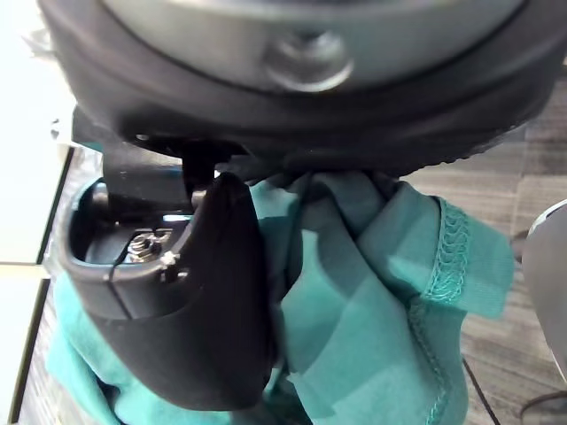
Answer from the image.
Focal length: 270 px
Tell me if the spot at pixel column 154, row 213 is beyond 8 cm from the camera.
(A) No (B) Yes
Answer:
(A) No
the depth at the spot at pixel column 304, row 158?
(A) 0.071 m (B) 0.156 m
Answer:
(A) 0.071 m
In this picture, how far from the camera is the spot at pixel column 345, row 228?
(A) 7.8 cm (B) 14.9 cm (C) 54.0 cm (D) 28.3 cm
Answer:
(A) 7.8 cm
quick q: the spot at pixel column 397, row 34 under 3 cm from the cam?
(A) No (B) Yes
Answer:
(A) No
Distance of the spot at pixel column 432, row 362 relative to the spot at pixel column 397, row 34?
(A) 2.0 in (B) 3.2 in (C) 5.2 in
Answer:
(B) 3.2 in
